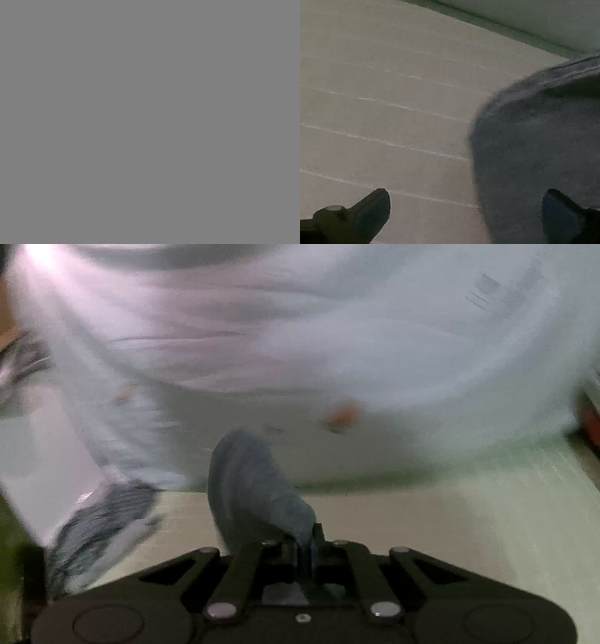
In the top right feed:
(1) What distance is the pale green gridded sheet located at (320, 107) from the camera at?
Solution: approximately 26.4 centimeters
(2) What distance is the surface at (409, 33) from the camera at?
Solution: approximately 36.4 centimeters
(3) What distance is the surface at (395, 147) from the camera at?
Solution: approximately 25.8 centimeters
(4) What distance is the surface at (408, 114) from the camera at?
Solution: approximately 28.4 centimeters
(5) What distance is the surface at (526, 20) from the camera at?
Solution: approximately 41.4 centimeters
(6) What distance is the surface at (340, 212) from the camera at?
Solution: approximately 9.4 centimeters
